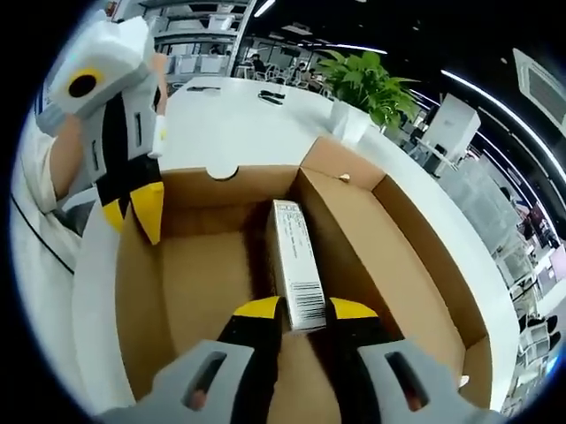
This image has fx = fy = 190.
1. Roughly how far is the surface at (437, 124) from the surface at (432, 122) in the actual scene in cm? Leave out the unit.
18
2. depth of the surface at (432, 122)
Measure in cm. Leave out the unit.
377
3. depth of the surface at (446, 232)
Measure in cm. Leave out the unit.
42
4. Which is farther from the spot the photo was taken from, the surface at (446, 304) or the surface at (437, 124)?
surface at (437, 124)
5. Estimate how far from the lens the surface at (342, 297) is. Measure in cm. Leave out the unit.
13
